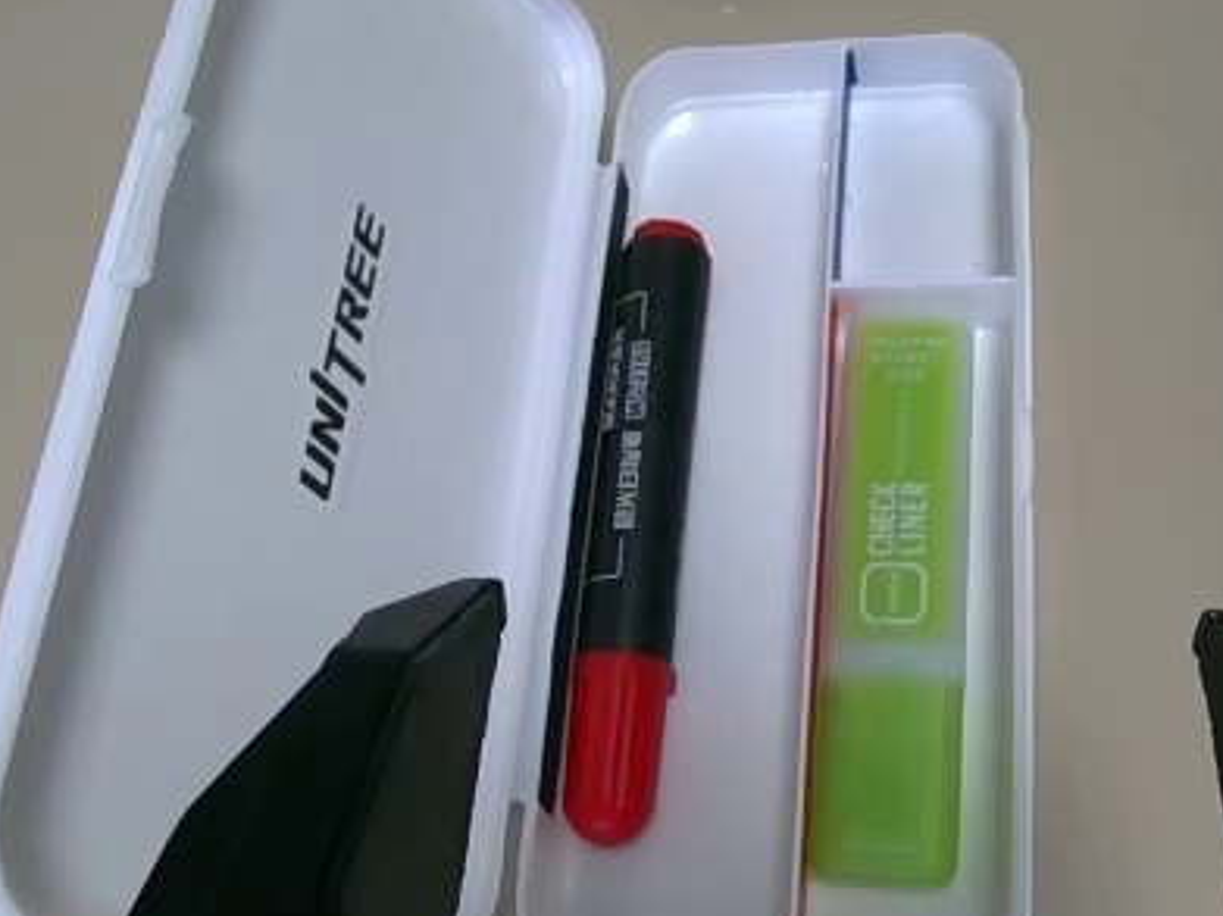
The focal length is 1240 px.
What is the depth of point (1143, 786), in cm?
21.3
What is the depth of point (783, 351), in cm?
25.0
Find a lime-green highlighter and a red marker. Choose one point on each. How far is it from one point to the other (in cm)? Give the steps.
Lime-green highlighter: at (896, 558), depth ≈ 22.0 cm
Red marker: at (624, 679), depth ≈ 21.8 cm
Difference across the image ≈ 5.3 cm
Depth difference = 22.0 - 21.8 = 0.2 cm
Straight-line distance = √(difference across the image² + depth difference²) = √(5.3² + 0.2²) = 5.3 cm
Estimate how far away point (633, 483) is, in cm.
23.0
